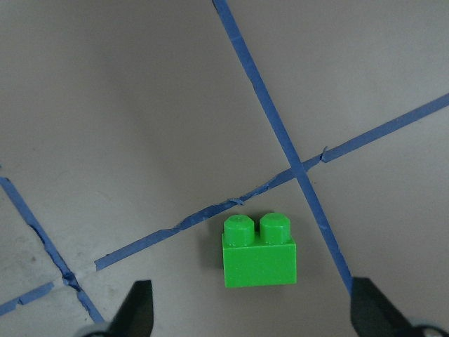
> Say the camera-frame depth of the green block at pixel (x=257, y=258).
The green block at pixel (x=257, y=258) appears at a camera distance of 27.8cm.
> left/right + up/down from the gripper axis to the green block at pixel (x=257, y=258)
The alignment correction needed for the green block at pixel (x=257, y=258) in the gripper's frame is 1.5cm to the right and 3.2cm down.
